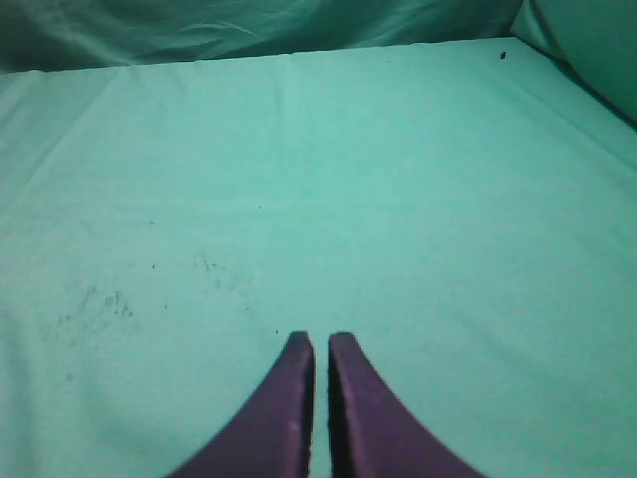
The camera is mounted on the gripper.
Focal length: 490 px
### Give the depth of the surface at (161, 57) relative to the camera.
approx. 28 inches

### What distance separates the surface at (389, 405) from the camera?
approx. 3 inches

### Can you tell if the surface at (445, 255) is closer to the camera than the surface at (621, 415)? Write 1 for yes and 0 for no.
0

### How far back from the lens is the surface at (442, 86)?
approx. 21 inches

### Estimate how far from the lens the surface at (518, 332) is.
approx. 11 inches

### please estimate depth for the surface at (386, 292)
approx. 12 inches

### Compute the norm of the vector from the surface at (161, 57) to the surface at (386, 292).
approx. 23 inches

